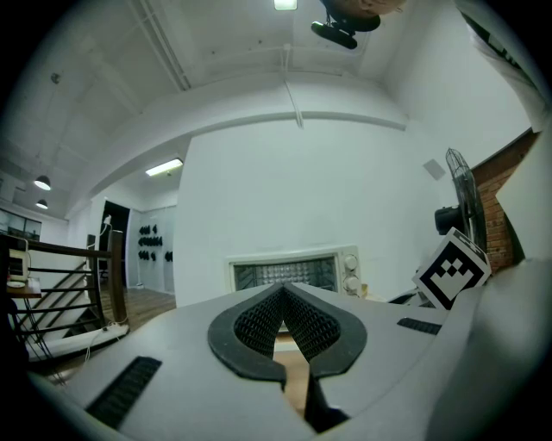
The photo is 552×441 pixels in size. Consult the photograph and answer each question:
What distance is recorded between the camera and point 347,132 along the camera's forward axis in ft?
3.092

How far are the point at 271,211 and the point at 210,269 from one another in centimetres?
54.8

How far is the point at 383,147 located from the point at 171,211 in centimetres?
454.0

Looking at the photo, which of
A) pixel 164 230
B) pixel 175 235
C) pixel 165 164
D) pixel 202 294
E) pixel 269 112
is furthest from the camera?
pixel 164 230

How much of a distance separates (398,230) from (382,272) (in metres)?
0.330

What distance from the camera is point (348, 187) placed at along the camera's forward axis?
83.2cm

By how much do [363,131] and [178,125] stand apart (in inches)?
75.04

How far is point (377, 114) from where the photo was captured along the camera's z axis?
953mm

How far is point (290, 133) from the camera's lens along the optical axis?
0.953 m

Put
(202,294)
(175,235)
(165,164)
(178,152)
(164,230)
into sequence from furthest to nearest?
(164,230) → (165,164) → (178,152) → (175,235) → (202,294)

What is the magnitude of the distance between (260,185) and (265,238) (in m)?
0.355

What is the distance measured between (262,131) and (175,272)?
1.299 meters

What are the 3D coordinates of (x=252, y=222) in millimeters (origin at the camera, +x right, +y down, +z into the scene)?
(-173, 23, 807)

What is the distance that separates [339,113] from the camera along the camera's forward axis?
0.942 metres

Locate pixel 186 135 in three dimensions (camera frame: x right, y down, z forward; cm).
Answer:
(-93.3, -83.9, 100.6)

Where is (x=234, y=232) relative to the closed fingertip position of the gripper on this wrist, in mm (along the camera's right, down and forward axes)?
(-298, 30, 688)

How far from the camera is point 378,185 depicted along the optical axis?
82.7cm

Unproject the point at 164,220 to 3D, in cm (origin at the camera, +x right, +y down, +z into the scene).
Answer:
(-329.5, 2.9, 299.7)

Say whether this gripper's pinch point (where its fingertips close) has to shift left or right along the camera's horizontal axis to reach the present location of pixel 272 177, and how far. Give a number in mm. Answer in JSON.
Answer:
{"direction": "left", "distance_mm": 61}

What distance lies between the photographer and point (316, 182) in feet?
2.783

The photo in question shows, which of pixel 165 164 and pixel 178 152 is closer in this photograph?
pixel 178 152

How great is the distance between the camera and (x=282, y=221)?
31.53 inches

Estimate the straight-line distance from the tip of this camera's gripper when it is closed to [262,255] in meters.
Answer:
0.284

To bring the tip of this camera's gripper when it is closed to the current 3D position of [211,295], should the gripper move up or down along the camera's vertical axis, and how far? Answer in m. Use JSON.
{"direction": "down", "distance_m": 0.437}

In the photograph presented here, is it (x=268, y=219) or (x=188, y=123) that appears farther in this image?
(x=188, y=123)

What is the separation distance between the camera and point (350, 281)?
1.117 ft
